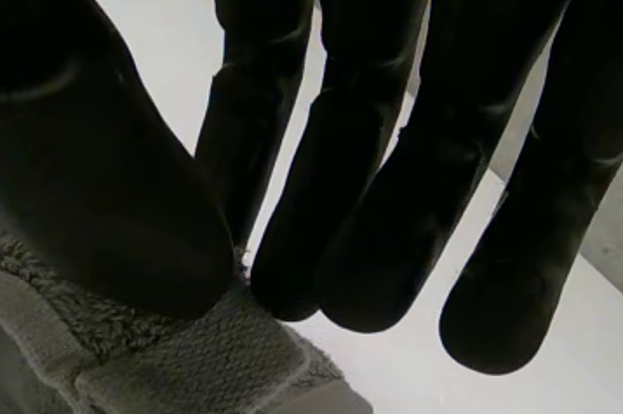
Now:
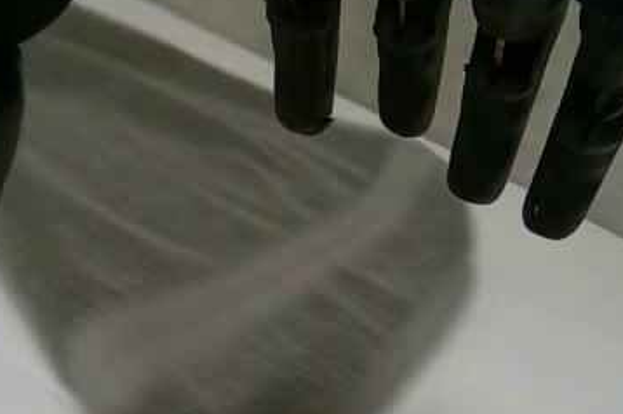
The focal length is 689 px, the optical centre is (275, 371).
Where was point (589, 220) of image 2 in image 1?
hidden
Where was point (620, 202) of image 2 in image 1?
hidden
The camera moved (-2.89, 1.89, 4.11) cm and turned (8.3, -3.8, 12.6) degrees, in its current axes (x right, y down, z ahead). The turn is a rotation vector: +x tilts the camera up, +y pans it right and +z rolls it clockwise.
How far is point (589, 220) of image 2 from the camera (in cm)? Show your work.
Match in image 1: hidden, so can't triangulate
Depth by eye ≈ 63.0 cm
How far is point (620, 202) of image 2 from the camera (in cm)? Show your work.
Match in image 1: hidden, so can't triangulate
Depth by eye ≈ 61.6 cm
